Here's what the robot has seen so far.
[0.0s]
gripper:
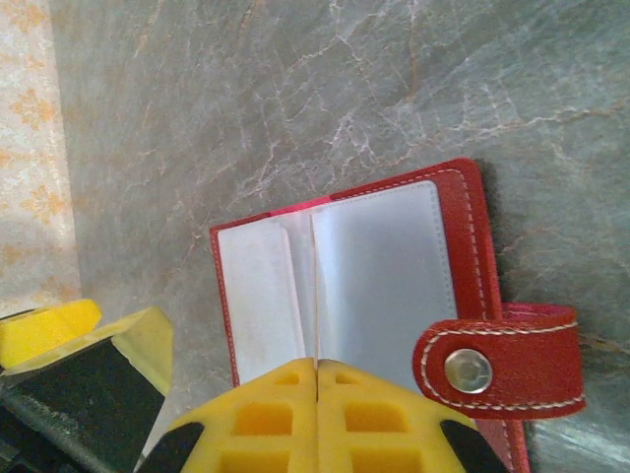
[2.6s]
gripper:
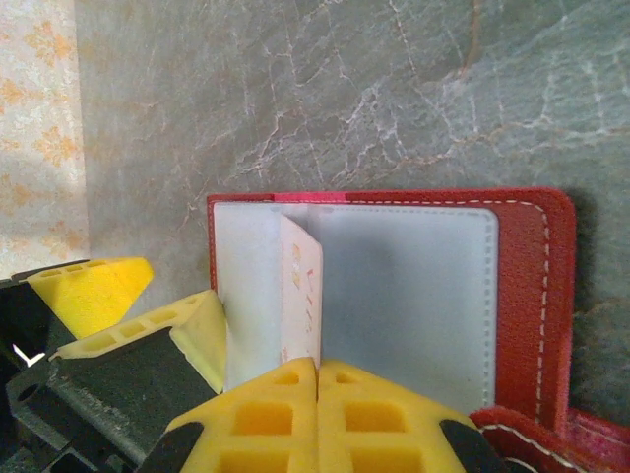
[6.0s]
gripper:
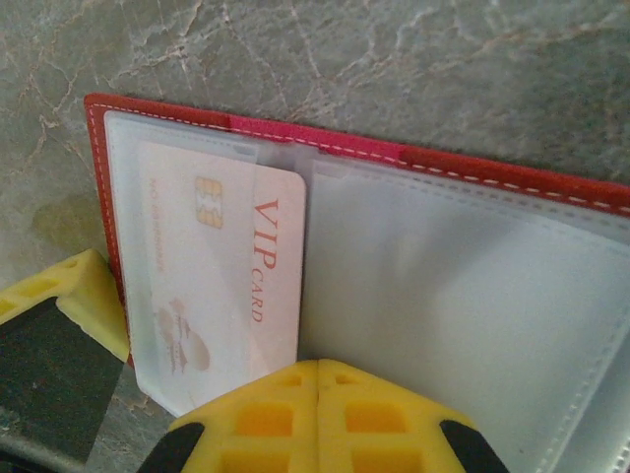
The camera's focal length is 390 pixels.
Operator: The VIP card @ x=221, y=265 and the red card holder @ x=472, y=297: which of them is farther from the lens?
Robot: The VIP card
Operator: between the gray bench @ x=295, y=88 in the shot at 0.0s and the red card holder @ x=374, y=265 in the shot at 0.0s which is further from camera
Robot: The gray bench
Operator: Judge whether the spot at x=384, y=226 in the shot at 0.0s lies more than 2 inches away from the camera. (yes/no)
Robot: Yes
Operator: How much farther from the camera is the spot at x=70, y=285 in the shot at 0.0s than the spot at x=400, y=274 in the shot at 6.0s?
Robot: 21.1 inches
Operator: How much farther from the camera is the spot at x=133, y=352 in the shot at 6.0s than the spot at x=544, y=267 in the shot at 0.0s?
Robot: 1.6 inches
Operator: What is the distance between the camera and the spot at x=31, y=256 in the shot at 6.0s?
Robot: 7.6 inches
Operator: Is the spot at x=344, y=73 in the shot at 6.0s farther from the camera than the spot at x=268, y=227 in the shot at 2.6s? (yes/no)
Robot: No
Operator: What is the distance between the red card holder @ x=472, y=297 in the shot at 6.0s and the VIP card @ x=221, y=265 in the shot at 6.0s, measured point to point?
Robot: 2.5 inches
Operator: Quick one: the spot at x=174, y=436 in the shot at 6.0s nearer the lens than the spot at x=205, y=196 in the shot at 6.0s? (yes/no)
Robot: Yes
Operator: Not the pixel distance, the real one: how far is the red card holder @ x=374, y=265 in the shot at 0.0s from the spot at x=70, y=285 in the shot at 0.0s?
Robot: 25.4 inches
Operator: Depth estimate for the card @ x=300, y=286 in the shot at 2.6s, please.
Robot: 4.4 inches
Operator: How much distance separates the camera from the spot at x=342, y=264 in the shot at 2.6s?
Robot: 4.5 inches
